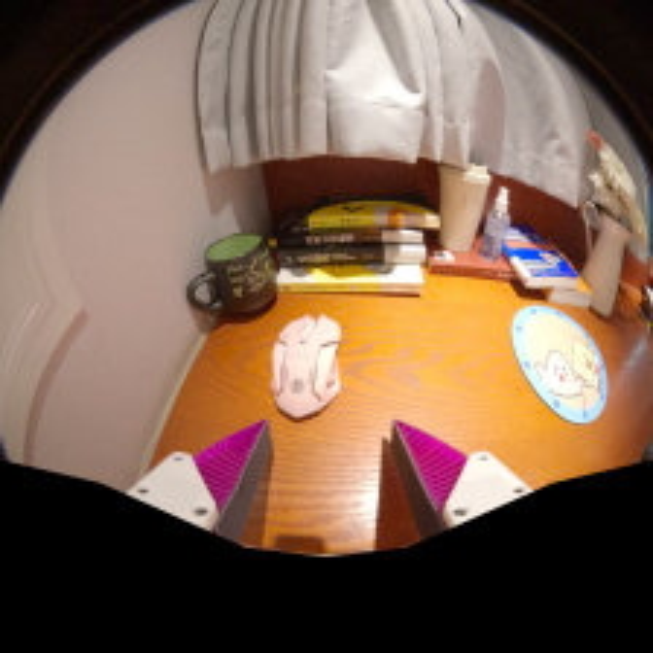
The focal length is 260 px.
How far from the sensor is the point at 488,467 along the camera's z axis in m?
0.082

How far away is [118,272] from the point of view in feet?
0.520

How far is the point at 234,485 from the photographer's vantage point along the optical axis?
0.084 metres

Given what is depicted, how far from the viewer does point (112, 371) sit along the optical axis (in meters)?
0.154

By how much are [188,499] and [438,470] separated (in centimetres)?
10.6

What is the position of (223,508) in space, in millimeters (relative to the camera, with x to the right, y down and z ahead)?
(-37, 66, 68)

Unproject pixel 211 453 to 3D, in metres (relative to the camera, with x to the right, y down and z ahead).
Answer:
(-0.059, 0.065, 0.108)

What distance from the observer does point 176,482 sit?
74 millimetres

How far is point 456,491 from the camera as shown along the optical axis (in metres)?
0.072

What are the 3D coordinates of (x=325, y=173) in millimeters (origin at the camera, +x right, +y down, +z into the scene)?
(-3, -271, 397)

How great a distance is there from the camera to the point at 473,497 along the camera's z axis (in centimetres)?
6.5

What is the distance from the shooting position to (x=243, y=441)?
0.413 ft

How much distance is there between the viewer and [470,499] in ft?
0.210
